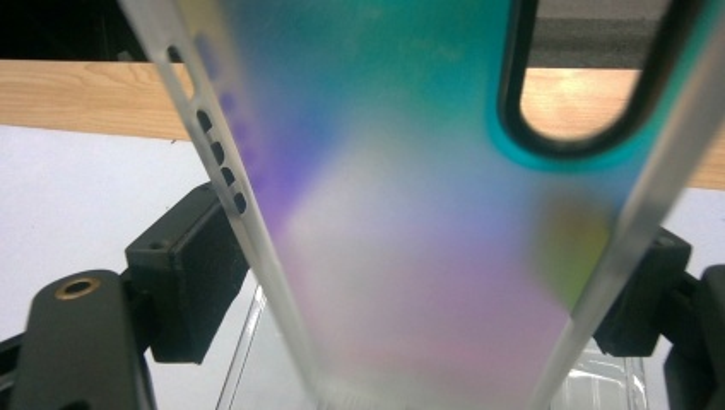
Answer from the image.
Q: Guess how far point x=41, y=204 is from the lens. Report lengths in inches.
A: 10.2 inches
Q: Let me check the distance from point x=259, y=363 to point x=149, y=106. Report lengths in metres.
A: 0.261 metres
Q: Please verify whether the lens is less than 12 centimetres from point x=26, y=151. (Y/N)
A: N
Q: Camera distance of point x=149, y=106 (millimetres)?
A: 325 millimetres
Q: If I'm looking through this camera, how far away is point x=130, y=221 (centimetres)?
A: 23.5 centimetres
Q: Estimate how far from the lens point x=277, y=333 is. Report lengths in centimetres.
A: 17.8 centimetres
